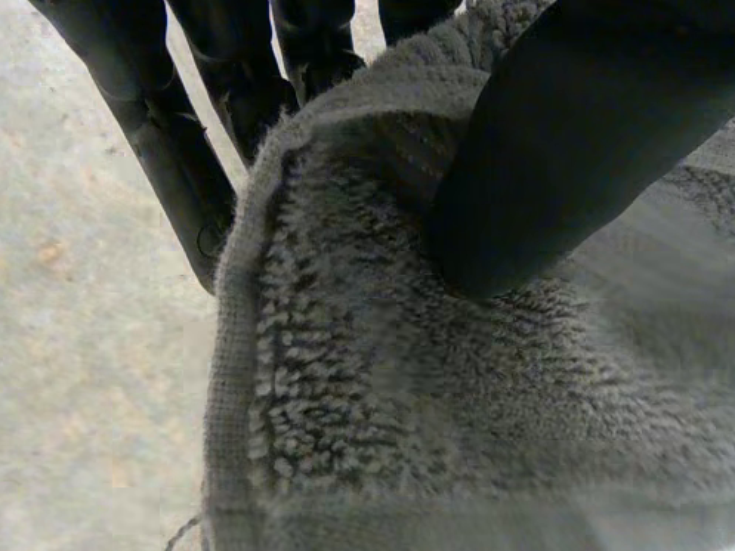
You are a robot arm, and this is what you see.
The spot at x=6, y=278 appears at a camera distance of 660 millimeters.
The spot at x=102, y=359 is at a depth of 689 millimeters.
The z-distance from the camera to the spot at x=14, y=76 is 672 millimeters.
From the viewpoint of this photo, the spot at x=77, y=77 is 692 millimeters away.
